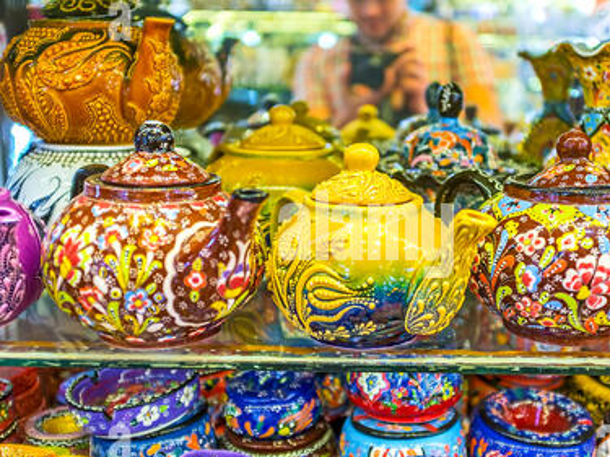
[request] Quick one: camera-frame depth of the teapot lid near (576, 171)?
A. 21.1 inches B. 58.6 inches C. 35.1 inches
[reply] C.
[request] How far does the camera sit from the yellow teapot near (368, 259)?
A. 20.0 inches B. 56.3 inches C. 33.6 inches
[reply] C.
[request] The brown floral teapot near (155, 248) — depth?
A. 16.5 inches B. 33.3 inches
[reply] B.
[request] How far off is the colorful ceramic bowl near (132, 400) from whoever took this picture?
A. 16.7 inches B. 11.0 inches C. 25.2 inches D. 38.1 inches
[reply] D.
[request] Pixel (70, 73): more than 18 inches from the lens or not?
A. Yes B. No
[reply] A.
